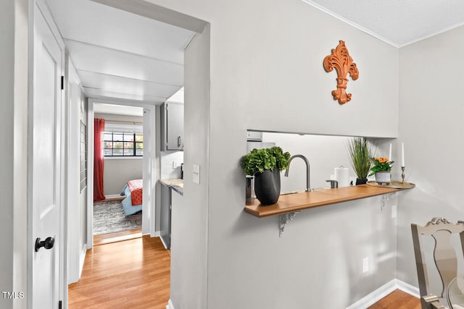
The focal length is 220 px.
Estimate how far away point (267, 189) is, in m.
1.319
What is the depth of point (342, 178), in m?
2.131
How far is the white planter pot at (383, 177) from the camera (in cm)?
206.8
